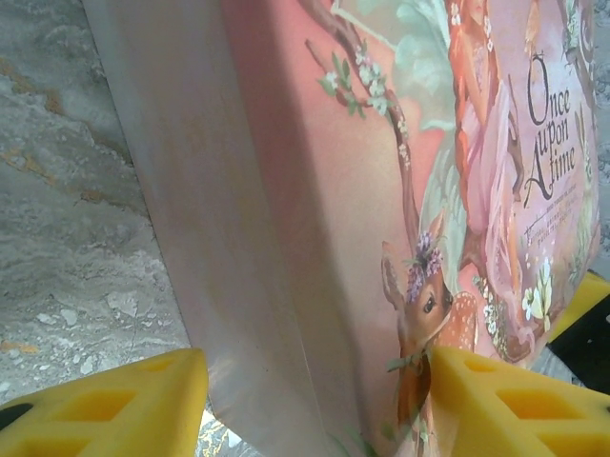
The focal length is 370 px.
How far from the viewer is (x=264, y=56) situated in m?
0.06

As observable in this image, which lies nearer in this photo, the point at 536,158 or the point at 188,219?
the point at 188,219

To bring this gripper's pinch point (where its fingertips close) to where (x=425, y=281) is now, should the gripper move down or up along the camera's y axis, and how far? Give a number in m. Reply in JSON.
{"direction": "up", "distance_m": 0.022}

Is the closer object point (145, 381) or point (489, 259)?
point (145, 381)

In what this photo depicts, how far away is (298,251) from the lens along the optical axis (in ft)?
0.22

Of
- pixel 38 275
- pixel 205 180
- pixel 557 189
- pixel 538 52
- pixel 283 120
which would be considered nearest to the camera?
pixel 283 120

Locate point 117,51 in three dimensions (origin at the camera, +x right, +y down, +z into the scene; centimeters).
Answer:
(-5.0, -4.8, 10.1)

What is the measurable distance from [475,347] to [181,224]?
0.304 ft

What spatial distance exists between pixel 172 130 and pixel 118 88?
3.5 centimetres

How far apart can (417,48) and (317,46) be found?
0.101 ft

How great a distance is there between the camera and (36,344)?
0.11 meters

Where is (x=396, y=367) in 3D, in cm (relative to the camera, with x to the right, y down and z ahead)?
(2.0, 3.0, 8.0)

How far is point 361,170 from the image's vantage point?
2.73 inches

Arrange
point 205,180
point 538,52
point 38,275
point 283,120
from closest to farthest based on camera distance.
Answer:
point 283,120 → point 205,180 → point 38,275 → point 538,52

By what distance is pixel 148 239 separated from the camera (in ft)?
0.42

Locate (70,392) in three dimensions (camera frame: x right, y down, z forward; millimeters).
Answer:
(-43, 30, 68)

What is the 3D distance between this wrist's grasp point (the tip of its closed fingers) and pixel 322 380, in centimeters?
1.7

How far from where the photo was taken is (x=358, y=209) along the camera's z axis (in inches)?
2.73

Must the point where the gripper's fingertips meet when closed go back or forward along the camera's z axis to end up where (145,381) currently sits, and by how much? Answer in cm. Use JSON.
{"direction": "back", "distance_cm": 2.0}

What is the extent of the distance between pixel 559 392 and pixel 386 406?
32mm

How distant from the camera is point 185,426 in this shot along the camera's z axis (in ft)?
0.27

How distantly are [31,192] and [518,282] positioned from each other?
0.16 metres

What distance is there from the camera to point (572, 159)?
0.18m

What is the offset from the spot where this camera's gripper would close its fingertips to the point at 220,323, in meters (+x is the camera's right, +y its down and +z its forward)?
(-0.025, -0.008, 0.013)

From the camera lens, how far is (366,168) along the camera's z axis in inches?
2.77

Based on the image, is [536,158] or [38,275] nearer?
[38,275]

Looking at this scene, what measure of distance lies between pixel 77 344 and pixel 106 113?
0.07m
